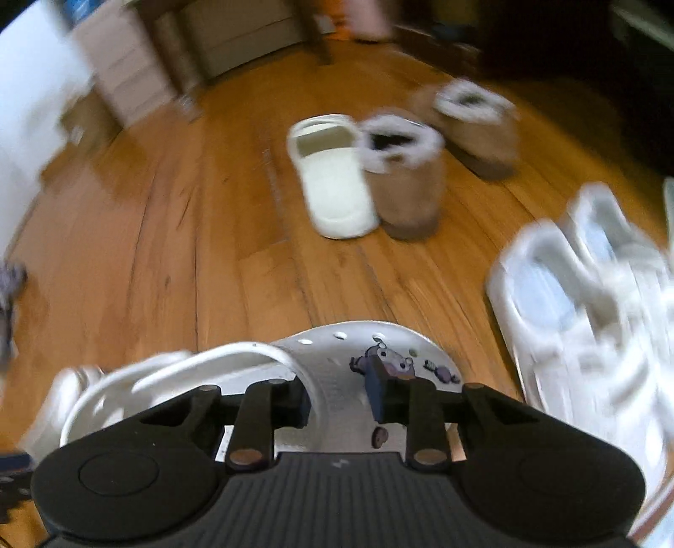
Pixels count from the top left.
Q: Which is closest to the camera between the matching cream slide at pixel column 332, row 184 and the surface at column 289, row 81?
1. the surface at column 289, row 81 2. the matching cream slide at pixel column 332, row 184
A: 2. the matching cream slide at pixel column 332, row 184
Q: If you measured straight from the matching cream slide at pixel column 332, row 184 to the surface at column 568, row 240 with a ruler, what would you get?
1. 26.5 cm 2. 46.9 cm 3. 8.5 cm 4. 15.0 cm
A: 1. 26.5 cm
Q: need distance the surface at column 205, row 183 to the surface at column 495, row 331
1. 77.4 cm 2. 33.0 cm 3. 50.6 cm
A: 3. 50.6 cm
